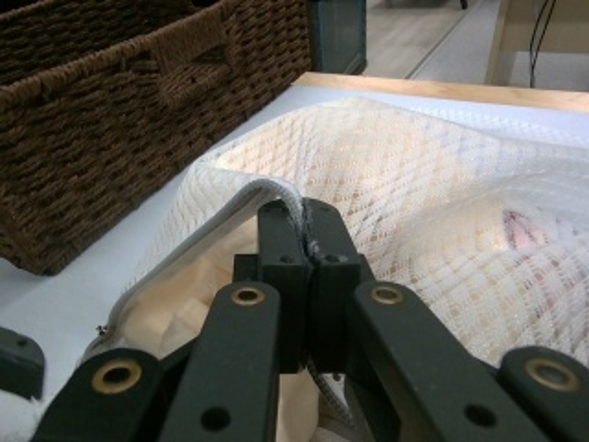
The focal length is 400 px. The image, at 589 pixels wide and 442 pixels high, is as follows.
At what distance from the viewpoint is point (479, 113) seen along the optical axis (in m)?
0.355

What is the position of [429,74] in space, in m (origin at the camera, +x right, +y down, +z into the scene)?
(0.609, -0.662, 1.839)

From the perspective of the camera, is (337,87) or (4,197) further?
(337,87)

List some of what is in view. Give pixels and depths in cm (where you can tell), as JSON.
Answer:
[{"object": "mesh", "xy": [451, 185]}, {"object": "bag", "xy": [67, 139], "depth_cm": 24.6}]

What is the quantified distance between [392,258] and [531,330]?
6.4 cm

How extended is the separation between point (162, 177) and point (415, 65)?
190.3 cm

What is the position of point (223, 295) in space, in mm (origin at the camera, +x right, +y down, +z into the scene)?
(-13, 13, 71)

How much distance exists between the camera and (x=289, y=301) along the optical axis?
8.1 cm

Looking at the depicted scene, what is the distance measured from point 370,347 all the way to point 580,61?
2242 millimetres

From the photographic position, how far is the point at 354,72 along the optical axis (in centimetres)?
191.0

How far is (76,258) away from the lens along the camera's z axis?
275mm

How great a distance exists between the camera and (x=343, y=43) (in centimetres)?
171.8

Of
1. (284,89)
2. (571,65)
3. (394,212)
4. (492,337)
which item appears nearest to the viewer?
(492,337)

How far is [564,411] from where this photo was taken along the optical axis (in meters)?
0.052

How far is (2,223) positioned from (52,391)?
0.347 ft

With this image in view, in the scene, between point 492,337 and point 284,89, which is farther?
point 284,89

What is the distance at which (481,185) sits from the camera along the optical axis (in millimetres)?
232

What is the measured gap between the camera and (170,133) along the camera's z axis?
0.321 m
